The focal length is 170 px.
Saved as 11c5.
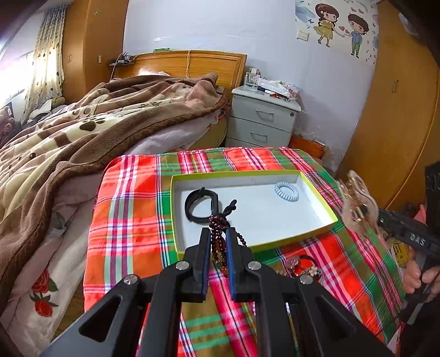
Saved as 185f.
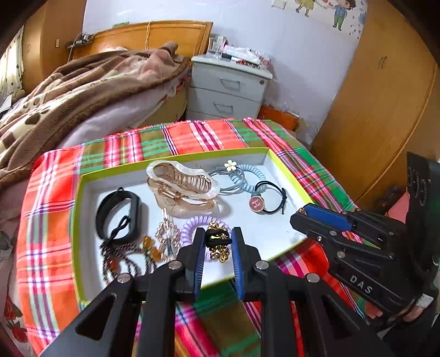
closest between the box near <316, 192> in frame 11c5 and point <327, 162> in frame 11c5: The box near <316, 192> in frame 11c5.
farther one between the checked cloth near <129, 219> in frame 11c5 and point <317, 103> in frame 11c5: Point <317, 103> in frame 11c5.
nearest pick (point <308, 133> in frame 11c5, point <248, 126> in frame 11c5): Point <248, 126> in frame 11c5.
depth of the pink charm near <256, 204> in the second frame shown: 20.6cm.
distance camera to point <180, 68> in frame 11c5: 116.5cm.
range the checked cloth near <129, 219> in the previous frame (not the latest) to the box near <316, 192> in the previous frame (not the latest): 35.0cm.
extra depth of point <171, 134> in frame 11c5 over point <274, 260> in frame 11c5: 34.0cm.
